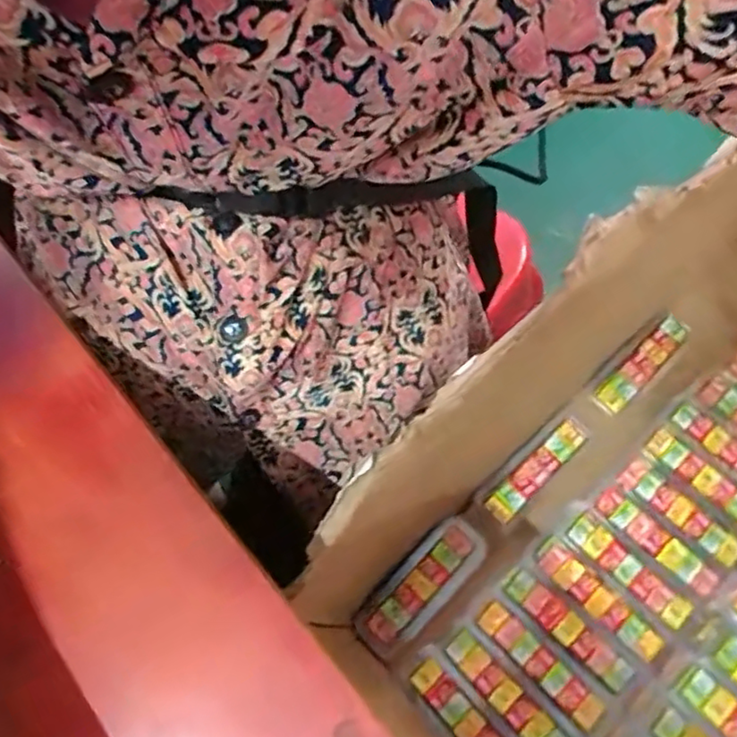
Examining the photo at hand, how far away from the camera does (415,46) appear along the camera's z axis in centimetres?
20.4

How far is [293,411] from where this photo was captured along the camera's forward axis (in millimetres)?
398

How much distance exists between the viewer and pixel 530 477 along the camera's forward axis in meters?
0.613

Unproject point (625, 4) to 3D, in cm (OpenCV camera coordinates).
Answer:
(7.4, -10.5, 18.0)

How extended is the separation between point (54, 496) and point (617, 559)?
0.483m

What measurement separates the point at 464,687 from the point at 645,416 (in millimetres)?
389

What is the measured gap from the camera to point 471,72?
215 mm

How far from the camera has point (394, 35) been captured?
0.199 meters

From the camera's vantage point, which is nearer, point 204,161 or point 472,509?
point 204,161

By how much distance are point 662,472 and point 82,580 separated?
20.24 inches

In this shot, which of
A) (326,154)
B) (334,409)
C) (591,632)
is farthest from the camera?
(591,632)

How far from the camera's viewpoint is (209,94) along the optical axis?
231 mm

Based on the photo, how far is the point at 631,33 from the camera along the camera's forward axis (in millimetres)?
190

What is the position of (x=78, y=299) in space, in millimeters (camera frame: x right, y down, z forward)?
(-172, -41, 371)

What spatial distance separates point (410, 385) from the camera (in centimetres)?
40.3

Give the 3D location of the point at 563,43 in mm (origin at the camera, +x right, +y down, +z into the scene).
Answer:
(63, -104, 200)

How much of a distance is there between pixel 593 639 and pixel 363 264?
0.403 meters

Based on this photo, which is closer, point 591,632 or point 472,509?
point 591,632

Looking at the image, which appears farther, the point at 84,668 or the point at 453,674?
the point at 453,674

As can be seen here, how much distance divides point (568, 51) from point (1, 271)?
1.107ft

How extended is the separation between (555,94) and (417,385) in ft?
0.699

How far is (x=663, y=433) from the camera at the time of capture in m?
0.605

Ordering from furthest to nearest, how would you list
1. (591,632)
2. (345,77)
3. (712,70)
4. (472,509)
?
(472,509) > (591,632) > (345,77) > (712,70)
